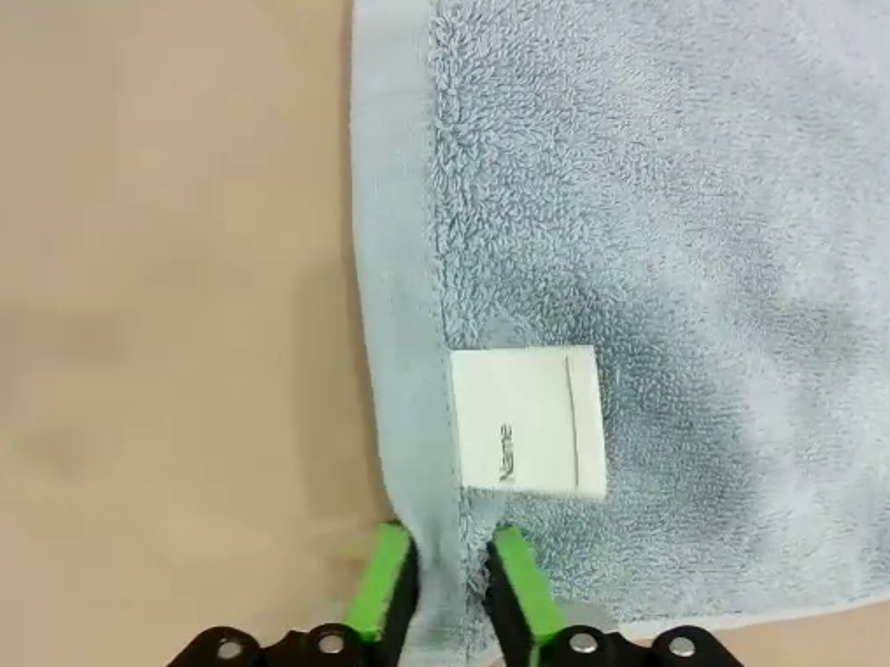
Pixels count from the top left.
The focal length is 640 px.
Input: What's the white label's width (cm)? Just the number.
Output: 3.2
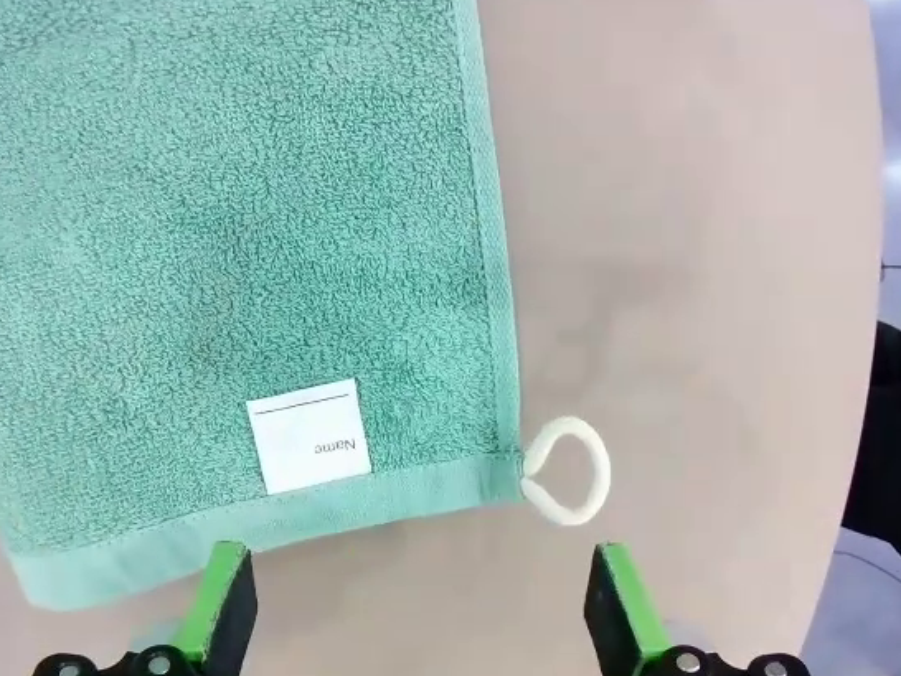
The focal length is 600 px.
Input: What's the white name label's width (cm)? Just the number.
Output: 3.3
